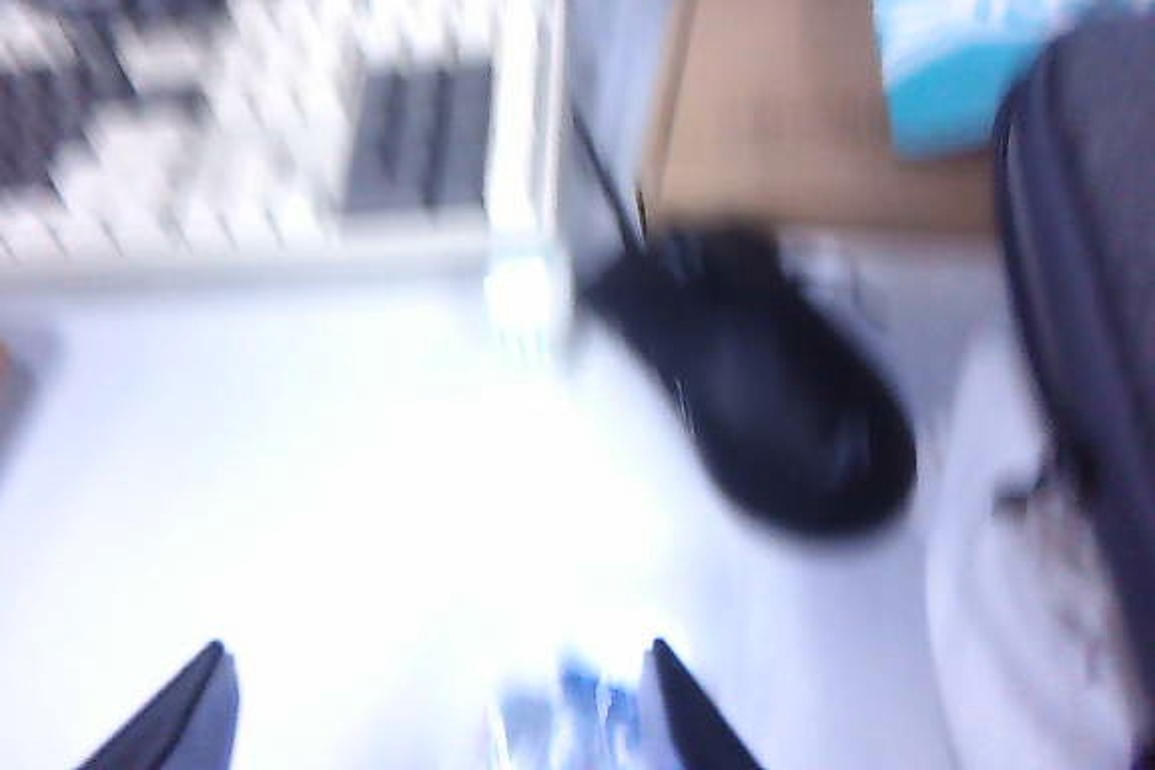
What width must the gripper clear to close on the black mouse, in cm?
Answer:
5.5
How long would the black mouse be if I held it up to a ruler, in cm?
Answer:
11.3
